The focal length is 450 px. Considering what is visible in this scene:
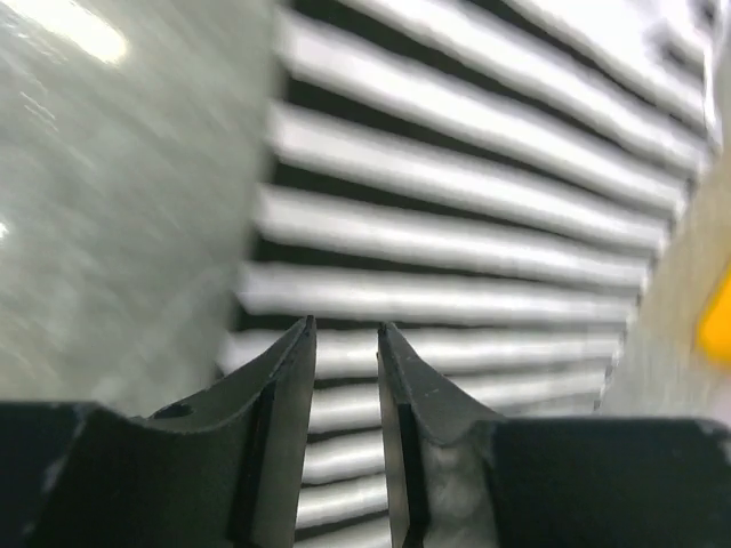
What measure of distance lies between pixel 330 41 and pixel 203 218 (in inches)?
4.00

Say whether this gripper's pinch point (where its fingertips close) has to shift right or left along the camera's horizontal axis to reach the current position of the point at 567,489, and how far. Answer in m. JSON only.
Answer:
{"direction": "right", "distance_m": 0.020}

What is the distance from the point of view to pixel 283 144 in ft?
0.697

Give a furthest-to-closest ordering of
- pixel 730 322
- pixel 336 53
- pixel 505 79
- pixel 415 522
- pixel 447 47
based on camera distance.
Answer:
pixel 730 322
pixel 505 79
pixel 447 47
pixel 336 53
pixel 415 522

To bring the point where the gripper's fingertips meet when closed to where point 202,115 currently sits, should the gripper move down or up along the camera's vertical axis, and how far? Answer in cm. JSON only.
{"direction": "up", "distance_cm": 8.7}

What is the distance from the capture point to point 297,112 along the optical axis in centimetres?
21.1

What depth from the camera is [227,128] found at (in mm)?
198

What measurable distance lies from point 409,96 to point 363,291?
0.364 feet

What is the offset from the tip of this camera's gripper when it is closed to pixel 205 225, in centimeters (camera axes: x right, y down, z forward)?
(-6.8, -4.2, 5.7)

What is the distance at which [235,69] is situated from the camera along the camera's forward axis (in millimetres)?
192

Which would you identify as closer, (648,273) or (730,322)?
(648,273)

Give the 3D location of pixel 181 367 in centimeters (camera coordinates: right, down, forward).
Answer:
(-9.1, 4.5, 22.3)

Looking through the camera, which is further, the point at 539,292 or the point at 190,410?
the point at 539,292

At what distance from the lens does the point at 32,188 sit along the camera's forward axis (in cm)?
17.0

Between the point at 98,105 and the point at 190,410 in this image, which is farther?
the point at 98,105

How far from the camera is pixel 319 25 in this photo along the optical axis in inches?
8.00

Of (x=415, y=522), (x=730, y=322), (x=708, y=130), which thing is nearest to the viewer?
(x=415, y=522)

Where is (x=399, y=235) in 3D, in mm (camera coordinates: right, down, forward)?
(21, -24, 264)

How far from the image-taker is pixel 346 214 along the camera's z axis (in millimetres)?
242

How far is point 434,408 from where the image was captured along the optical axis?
0.257 ft

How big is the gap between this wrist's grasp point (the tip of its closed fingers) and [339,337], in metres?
0.118

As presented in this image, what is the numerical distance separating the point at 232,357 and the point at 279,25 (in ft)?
0.530

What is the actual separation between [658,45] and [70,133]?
1.255 feet

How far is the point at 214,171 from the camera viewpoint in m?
0.201

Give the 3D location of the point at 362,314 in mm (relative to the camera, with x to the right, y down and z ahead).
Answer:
(-1, 23, 269)

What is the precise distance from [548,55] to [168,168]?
0.235 metres

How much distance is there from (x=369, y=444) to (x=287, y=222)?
171mm
